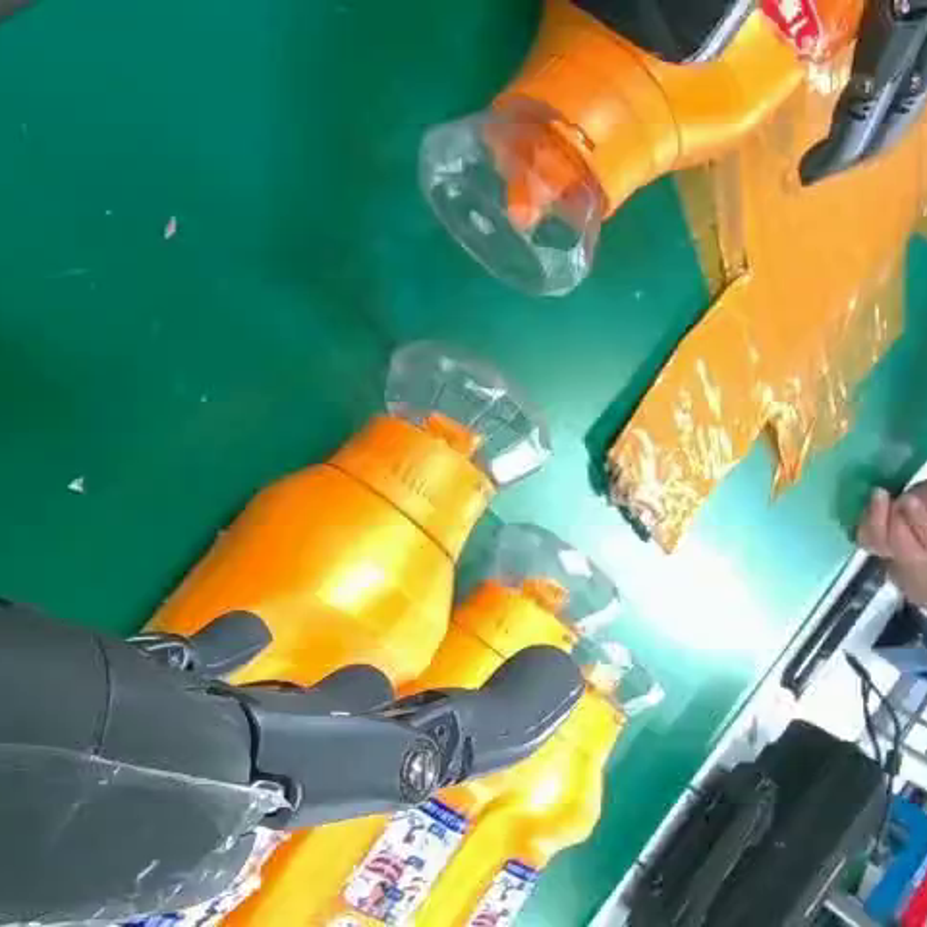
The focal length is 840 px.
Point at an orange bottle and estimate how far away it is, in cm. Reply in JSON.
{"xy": [331, 559], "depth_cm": 25.4}
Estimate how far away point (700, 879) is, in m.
0.743
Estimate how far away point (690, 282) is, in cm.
43.1
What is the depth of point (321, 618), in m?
0.251
